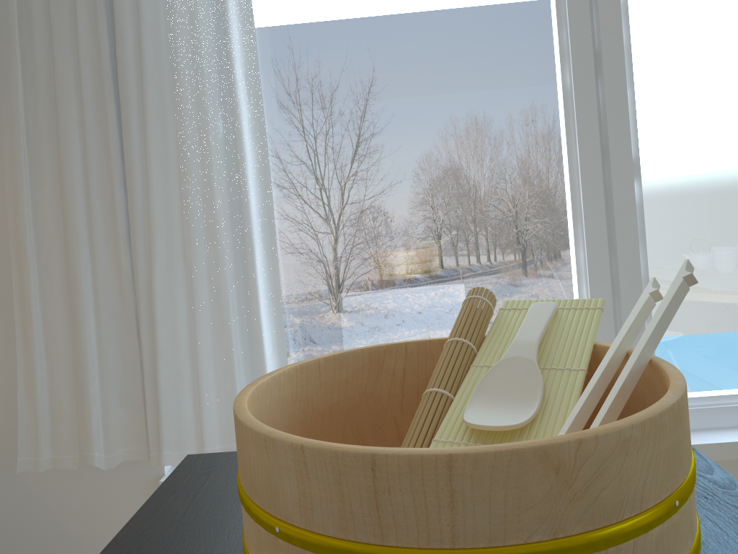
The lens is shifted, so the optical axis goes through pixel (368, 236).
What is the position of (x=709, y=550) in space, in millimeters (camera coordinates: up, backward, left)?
(-244, -497, -265)

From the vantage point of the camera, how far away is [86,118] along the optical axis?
1782 mm

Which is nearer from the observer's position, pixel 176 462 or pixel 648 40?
pixel 176 462

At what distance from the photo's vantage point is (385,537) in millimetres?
387

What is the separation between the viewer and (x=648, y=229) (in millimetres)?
1895

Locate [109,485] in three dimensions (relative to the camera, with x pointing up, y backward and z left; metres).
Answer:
(-0.73, -1.88, 0.76)

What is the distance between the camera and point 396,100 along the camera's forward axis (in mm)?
1917

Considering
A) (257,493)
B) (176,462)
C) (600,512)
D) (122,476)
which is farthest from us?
(122,476)

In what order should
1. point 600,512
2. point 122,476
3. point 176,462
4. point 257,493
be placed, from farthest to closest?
point 122,476
point 176,462
point 257,493
point 600,512

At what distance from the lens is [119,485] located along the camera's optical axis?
188 centimetres

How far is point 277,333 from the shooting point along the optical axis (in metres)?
1.81

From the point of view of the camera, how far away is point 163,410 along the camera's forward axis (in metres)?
1.72

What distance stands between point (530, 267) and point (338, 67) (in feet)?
2.74

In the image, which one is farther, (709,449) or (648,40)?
(648,40)

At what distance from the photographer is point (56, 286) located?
1.80m

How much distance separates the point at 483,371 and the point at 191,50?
56.2 inches

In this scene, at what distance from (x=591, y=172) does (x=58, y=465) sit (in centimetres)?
174

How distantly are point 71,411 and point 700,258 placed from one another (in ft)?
6.14

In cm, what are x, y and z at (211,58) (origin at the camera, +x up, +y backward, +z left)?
(50, -178, 44)

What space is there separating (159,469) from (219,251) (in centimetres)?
69

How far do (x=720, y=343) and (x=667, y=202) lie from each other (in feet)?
1.47

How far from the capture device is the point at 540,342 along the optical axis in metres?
0.65
